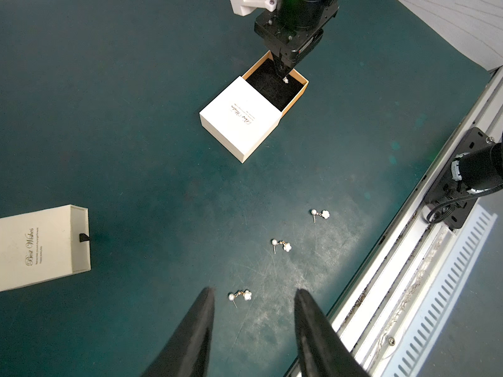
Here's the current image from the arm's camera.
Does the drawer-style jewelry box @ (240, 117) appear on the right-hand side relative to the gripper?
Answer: no
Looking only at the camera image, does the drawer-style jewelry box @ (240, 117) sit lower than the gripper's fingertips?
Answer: no
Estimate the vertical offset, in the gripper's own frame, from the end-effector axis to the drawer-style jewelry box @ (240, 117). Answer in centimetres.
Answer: 2.6 up
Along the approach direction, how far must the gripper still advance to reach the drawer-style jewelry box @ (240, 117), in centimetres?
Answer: 26.6
